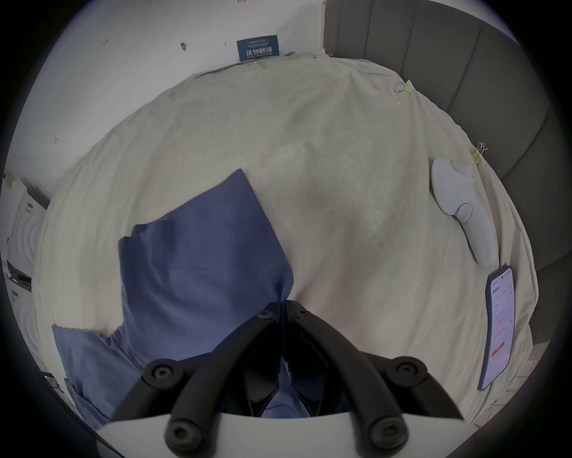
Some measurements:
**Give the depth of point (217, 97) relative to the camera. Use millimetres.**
Approximately 248 millimetres

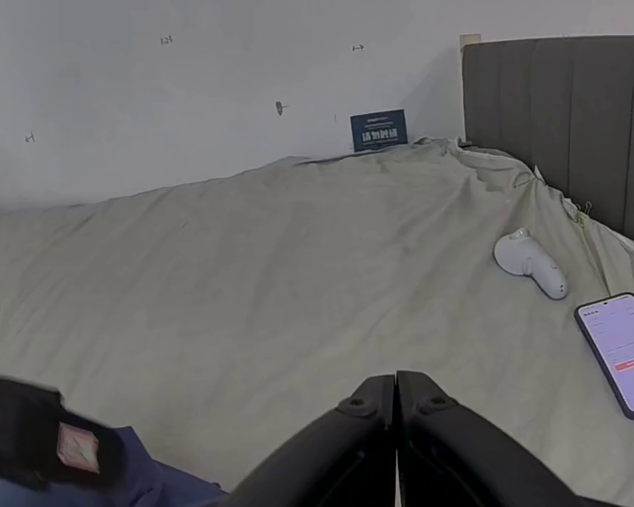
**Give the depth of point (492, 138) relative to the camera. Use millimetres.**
Approximately 909 millimetres

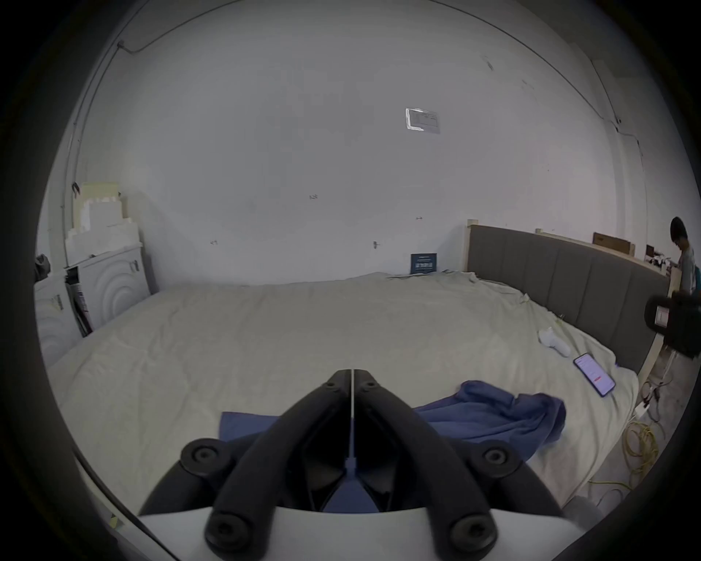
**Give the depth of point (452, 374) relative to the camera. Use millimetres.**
Approximately 409 millimetres

